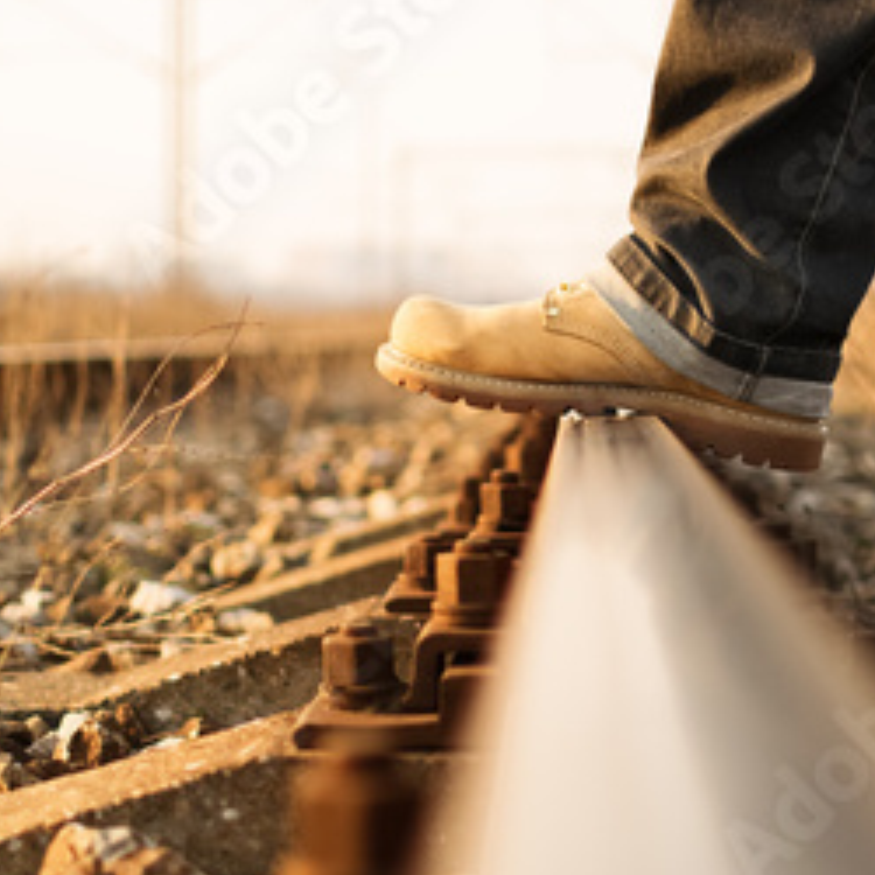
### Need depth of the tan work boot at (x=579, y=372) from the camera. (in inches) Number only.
62.7

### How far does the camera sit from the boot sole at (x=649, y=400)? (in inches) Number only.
61.8

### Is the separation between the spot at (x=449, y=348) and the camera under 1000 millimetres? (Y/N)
N

